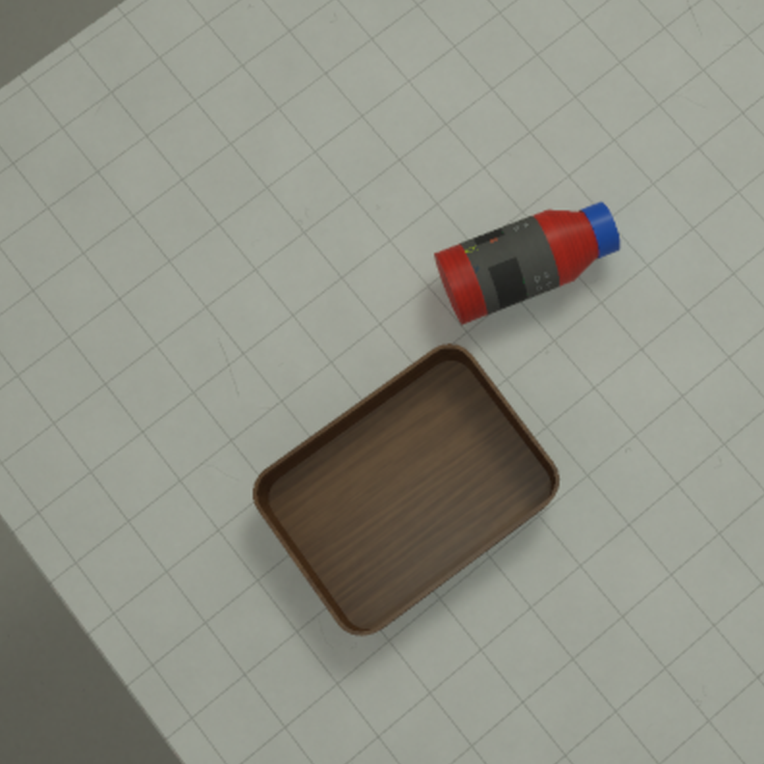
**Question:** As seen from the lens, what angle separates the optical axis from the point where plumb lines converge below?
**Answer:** 12 degrees

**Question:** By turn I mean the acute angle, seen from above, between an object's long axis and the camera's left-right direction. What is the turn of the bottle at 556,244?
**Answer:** 21 degrees

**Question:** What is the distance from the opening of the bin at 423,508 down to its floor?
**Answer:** 3.3 cm

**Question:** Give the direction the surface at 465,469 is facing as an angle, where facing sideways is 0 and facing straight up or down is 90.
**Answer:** 90 degrees

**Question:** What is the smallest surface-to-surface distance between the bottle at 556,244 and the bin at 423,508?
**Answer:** 1.6 cm

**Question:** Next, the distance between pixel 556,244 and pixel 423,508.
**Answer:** 16.5 cm

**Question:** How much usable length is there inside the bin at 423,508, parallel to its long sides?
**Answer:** 13.8 cm

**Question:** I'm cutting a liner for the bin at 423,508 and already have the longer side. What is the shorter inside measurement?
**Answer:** 10.0 cm

